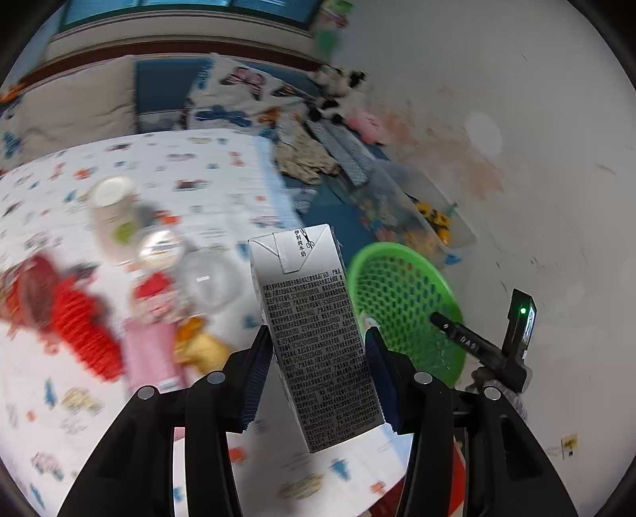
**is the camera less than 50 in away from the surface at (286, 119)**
Yes.

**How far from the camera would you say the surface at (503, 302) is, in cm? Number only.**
75.9

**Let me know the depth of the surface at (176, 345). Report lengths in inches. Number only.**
7.4

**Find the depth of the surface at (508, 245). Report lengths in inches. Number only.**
28.1

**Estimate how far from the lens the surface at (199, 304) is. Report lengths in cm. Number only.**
22.7

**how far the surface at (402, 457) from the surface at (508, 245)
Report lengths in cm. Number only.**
85.1

